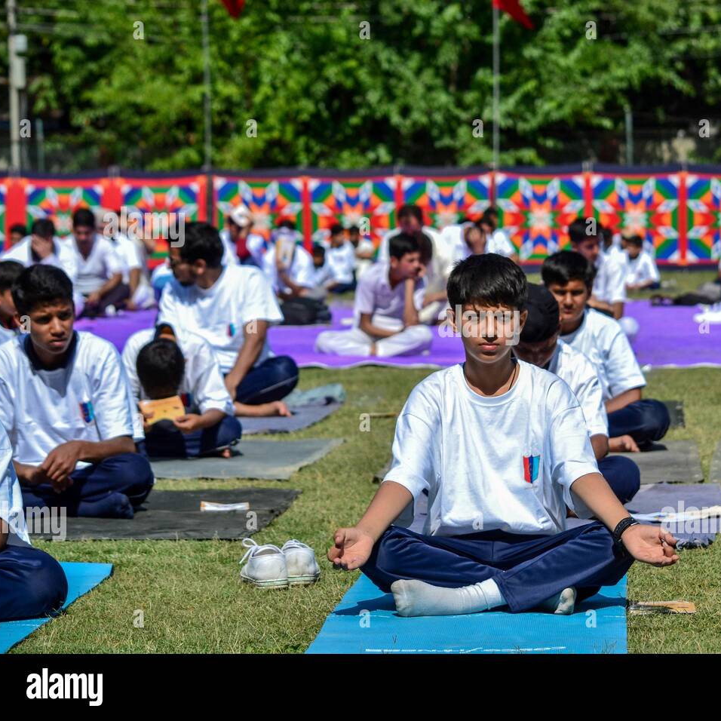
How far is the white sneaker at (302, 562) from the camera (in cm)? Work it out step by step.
Edges: (296, 539), (305, 584)
Actual size across the view ≈ 19.8 cm
Size in pixels = √((305 − 296)² + (584 − 539)²) = 46 px
Focal length ≈ 1470 px
Depth = focal length × actual size / size in pixels = 1470 × 19.8 / 46 = 632.7 cm
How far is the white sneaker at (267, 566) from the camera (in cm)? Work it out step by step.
Edges: (265, 544), (266, 588)
Actual size across the view ≈ 19.0 cm
Size in pixels = √((266 − 265)² + (588 − 544)²) = 44 px
Depth = focal length × actual size / size in pixels = 1470 × 19.0 / 44 = 634.8 cm
